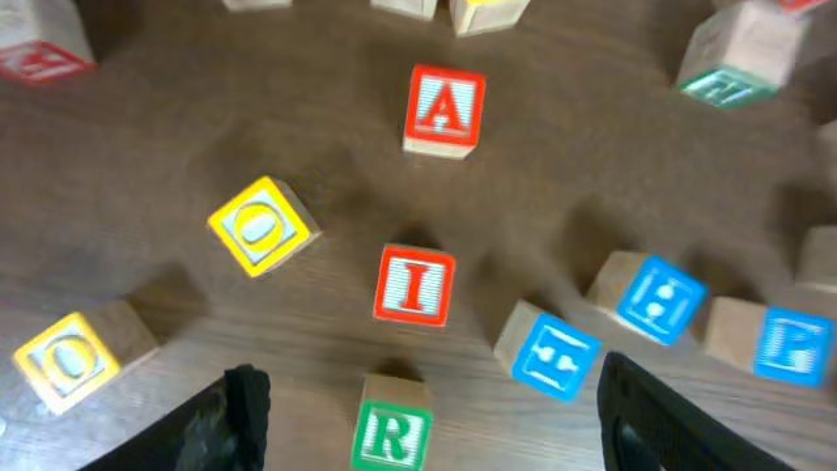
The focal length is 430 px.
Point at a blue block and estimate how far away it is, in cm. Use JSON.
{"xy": [794, 344], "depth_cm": 18.3}
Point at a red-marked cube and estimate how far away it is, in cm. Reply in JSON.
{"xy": [416, 268], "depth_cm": 17.4}
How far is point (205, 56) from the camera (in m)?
0.196
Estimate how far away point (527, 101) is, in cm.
20.5
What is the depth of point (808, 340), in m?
0.184
